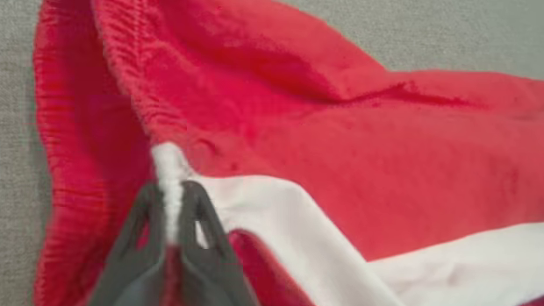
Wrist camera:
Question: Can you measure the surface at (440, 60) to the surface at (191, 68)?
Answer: 6.8 inches

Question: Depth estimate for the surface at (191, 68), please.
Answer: 6.0 inches

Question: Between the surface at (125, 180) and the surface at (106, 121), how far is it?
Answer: 0.8 inches

